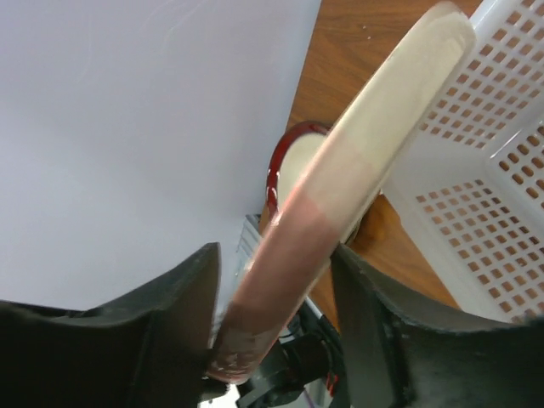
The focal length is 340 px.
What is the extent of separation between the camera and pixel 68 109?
1.383 ft

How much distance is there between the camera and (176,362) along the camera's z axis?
0.085 metres

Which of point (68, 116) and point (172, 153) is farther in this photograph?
point (172, 153)

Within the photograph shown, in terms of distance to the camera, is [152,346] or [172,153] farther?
[172,153]

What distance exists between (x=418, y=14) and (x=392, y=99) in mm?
326

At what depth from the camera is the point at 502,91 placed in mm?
243

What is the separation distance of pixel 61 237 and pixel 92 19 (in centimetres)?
31.7

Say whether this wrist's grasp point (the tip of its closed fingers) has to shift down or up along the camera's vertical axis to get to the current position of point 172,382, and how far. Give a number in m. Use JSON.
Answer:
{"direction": "down", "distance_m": 0.025}

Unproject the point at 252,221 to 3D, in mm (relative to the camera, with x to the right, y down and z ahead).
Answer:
(-52, 25, 675)

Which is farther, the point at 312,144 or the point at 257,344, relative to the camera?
the point at 312,144

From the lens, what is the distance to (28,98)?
1.298 feet

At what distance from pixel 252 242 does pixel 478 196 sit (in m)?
0.457

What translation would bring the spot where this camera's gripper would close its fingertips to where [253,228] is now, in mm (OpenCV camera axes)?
(-48, 20, 518)

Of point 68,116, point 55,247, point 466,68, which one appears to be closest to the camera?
point 466,68

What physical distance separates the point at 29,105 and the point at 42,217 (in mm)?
164

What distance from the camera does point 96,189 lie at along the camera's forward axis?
1.631ft

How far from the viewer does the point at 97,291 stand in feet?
1.973

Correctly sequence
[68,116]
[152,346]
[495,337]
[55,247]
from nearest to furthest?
1. [495,337]
2. [152,346]
3. [68,116]
4. [55,247]

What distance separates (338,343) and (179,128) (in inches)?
15.57

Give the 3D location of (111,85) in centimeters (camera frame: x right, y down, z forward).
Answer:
(-21.7, -16.1, 43.1)

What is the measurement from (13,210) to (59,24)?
0.839 ft

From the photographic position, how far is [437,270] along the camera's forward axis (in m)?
0.237

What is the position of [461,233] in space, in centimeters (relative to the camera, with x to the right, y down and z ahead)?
(13.6, 1.8, 24.7)

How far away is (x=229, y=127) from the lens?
0.549 meters

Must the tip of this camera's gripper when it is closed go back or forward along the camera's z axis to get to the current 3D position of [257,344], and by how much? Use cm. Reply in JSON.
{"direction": "back", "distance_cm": 2.7}

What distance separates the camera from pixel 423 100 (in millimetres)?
98

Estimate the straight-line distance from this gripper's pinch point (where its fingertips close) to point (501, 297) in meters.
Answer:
0.169
